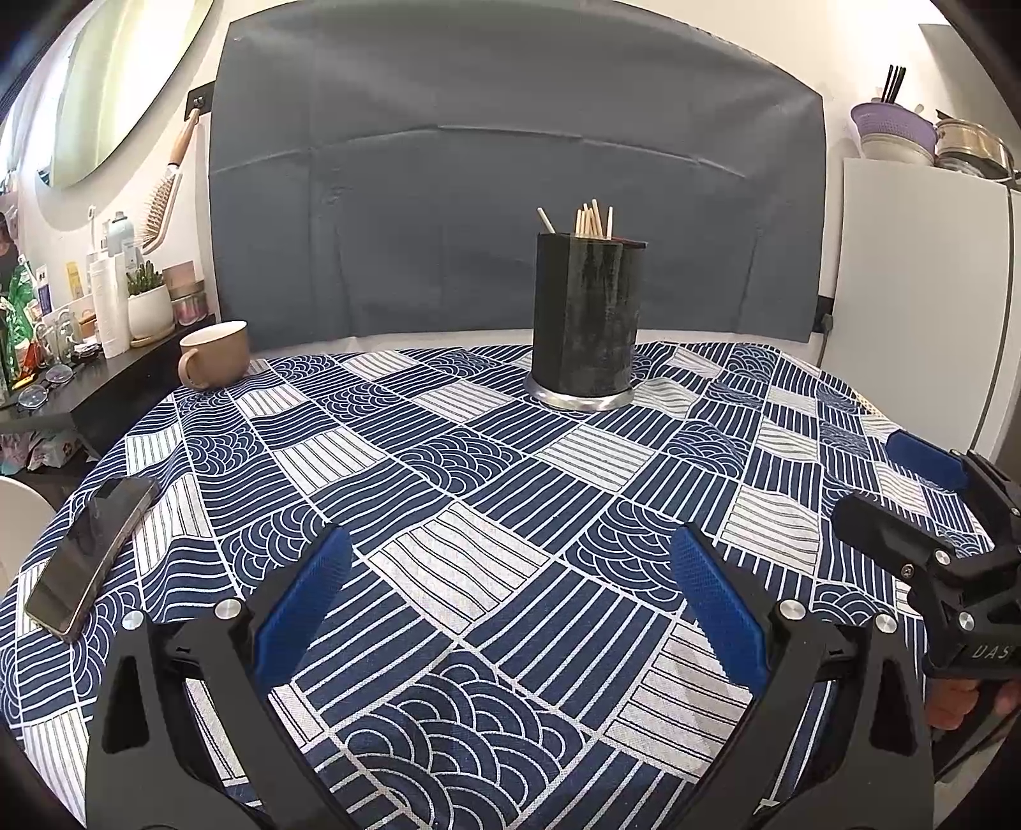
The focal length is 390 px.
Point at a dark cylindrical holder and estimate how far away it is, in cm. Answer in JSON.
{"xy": [586, 281], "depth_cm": 32.9}
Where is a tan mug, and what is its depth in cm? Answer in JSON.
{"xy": [214, 358], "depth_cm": 37.4}
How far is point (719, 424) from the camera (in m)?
0.358
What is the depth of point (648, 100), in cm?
45.1
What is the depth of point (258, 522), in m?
0.212
